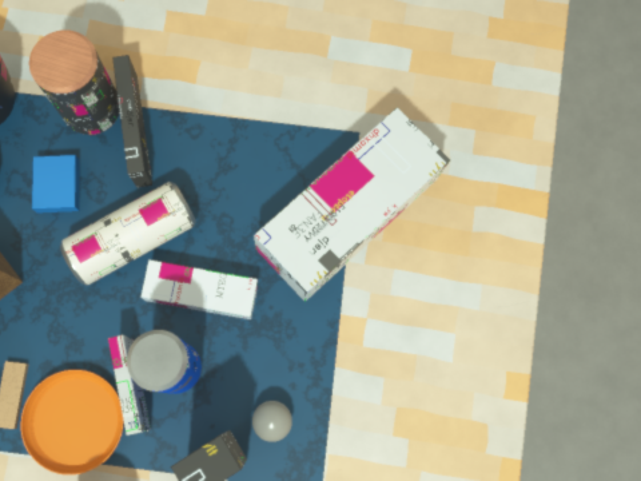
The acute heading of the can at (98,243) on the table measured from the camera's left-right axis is 31 deg.
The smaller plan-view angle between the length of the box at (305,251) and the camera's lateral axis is 43 deg.
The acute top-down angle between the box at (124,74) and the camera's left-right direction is 80 deg.
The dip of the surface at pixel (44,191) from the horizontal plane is 0 deg.
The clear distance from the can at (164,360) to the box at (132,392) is 11 millimetres.
